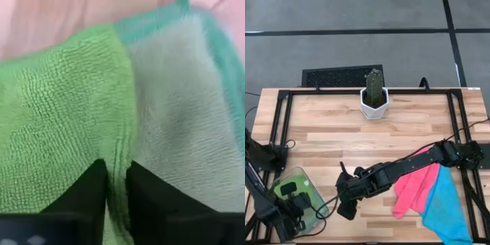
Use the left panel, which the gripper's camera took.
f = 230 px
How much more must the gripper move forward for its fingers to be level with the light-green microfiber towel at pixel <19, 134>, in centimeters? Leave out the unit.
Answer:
3.0
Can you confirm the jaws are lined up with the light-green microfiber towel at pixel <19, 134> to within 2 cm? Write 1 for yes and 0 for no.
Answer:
0
